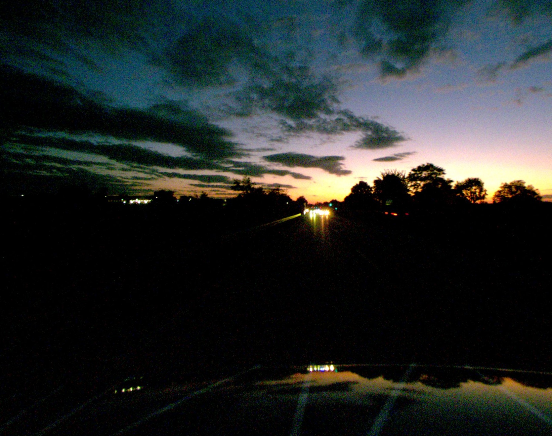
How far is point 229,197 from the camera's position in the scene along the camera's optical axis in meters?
74.4

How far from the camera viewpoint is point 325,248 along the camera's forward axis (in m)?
12.6

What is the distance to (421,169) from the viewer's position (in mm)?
56368

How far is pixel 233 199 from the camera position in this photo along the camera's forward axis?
78.9m

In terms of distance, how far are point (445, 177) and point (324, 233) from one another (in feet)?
149

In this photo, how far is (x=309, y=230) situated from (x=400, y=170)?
5954 centimetres

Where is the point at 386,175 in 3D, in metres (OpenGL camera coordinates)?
(27.68, 10.58, -72.70)

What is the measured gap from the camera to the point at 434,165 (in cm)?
5272

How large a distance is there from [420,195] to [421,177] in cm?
325

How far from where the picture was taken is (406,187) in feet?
236

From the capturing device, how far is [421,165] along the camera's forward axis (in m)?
56.9

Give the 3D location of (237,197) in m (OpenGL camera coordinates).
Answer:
(-9.63, 5.19, -79.34)

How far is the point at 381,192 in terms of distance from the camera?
244 feet

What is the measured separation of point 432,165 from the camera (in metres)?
53.5

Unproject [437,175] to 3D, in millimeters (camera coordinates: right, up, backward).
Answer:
(29678, 7802, -52316)
